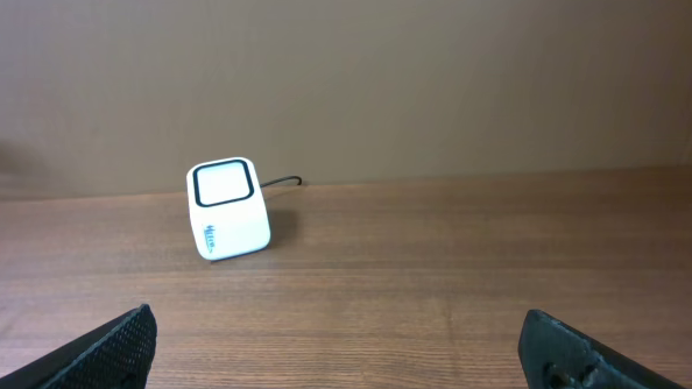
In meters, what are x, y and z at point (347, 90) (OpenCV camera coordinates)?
(0.003, -0.155, 0.560)

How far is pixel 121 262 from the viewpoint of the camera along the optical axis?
1.546 ft

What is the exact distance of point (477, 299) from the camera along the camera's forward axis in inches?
14.45

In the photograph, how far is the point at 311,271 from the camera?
425mm

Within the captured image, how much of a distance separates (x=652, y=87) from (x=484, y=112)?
0.230m

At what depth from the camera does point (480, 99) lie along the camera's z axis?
0.555 m

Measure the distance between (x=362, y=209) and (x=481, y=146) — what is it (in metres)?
0.213

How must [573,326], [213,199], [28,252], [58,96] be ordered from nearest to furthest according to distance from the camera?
[573,326] → [213,199] → [28,252] → [58,96]

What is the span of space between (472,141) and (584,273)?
0.259 meters

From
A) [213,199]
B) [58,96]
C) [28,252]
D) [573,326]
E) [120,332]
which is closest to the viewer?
[120,332]

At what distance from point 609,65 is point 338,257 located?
1.500ft

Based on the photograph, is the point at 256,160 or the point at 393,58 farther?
the point at 256,160

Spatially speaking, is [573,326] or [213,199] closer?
[573,326]

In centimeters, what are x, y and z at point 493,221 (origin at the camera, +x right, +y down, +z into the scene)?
(18.9, 3.5, 48.9)

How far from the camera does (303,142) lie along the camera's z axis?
60.3 cm

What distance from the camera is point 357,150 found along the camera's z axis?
1.982ft

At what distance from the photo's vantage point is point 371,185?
0.616 m

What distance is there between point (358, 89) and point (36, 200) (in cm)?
62.3

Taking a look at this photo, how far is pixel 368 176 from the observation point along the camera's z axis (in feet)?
2.047

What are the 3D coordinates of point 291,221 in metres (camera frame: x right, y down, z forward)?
(-0.076, 0.038, 0.529)

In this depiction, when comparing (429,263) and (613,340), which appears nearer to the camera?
(613,340)

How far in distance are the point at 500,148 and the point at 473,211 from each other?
0.135m

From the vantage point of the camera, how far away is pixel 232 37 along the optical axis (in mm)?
535
